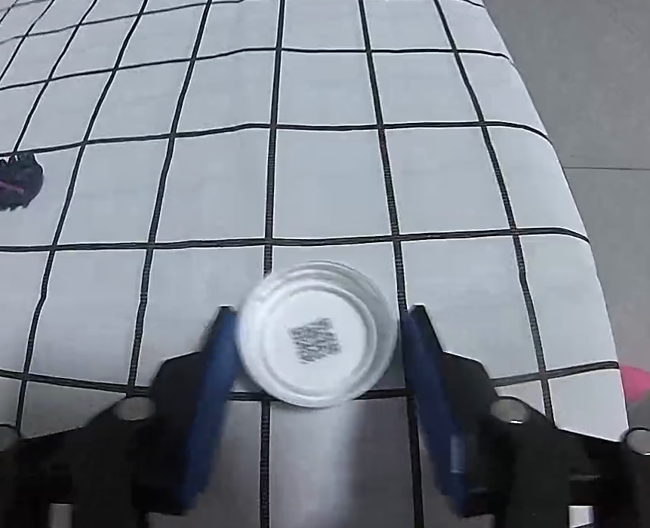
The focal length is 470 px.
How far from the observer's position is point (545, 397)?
0.12 metres

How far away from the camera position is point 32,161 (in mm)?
153

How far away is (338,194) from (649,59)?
117.7 cm

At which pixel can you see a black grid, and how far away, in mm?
(318,17), 195 mm

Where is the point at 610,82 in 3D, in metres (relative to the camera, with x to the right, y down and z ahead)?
(0.626, -0.377, 0.815)

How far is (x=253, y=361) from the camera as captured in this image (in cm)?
11.9

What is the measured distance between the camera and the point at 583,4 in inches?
37.84

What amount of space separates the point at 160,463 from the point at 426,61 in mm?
175

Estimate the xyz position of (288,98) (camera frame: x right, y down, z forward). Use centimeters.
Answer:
(-1.4, -6.3, 16.9)

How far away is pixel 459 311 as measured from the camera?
0.13 meters

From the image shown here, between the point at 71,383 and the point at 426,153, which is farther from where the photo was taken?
the point at 426,153

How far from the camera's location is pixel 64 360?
12.4cm

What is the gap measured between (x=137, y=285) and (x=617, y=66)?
1115 millimetres

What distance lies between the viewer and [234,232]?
5.60 inches

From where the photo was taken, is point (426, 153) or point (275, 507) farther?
point (426, 153)

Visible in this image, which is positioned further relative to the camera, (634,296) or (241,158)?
(634,296)

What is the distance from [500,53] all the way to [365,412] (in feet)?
0.54

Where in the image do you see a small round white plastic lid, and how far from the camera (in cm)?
(318, 333), 12.5 cm

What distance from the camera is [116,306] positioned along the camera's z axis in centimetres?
13.2
